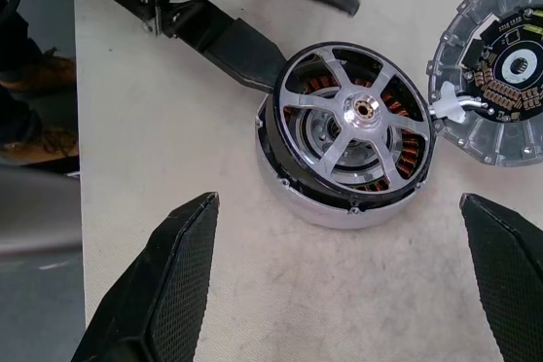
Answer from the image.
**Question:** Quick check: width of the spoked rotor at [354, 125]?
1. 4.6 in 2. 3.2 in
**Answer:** 2. 3.2 in

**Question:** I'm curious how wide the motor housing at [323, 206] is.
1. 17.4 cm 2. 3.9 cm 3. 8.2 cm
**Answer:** 3. 8.2 cm

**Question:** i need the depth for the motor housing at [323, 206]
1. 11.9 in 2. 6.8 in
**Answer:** 2. 6.8 in

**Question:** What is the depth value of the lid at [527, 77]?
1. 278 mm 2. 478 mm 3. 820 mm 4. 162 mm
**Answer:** 4. 162 mm

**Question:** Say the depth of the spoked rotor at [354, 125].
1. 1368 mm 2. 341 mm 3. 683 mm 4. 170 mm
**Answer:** 4. 170 mm

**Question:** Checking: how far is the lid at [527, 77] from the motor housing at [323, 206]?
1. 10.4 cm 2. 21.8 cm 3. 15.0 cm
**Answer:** 1. 10.4 cm

